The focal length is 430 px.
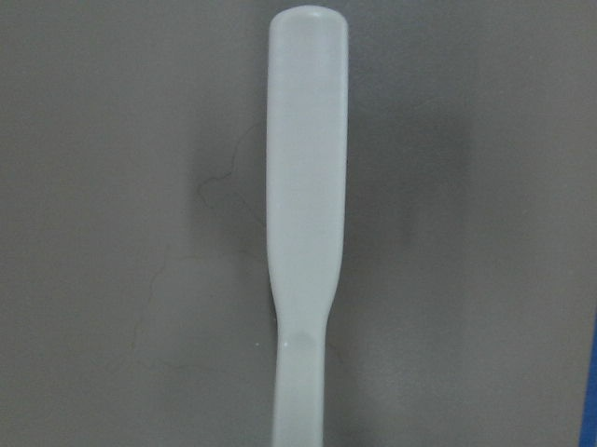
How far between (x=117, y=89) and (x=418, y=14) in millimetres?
187

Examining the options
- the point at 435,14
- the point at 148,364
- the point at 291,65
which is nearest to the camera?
the point at 291,65

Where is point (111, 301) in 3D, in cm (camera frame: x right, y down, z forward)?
(-12.1, 5.1, 27.7)

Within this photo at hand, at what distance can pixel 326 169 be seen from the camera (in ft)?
0.717

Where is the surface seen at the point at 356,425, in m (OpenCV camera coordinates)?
(0.036, 0.130, 0.276)

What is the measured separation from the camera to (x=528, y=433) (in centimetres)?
26.9

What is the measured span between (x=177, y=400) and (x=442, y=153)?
9.03 inches

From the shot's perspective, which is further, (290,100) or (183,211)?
(183,211)

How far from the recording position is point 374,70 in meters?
0.256

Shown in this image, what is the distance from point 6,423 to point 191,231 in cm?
18.4

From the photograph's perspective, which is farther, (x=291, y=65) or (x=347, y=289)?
(x=347, y=289)

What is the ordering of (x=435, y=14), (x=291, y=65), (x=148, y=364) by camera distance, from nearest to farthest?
(x=291, y=65)
(x=435, y=14)
(x=148, y=364)

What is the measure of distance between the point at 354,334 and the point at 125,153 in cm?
18.3

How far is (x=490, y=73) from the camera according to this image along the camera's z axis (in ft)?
0.828

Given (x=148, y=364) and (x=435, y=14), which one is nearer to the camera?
(x=435, y=14)

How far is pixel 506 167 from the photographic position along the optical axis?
25.6cm

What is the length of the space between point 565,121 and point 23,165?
0.332 metres

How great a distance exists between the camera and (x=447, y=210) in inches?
10.26

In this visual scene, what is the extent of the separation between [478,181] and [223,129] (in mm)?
157

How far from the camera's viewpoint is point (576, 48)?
0.814 ft

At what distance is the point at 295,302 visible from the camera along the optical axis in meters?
0.223

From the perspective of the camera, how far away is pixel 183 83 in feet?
0.864

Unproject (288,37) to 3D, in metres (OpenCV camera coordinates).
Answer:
(-0.005, -0.092, 0.214)
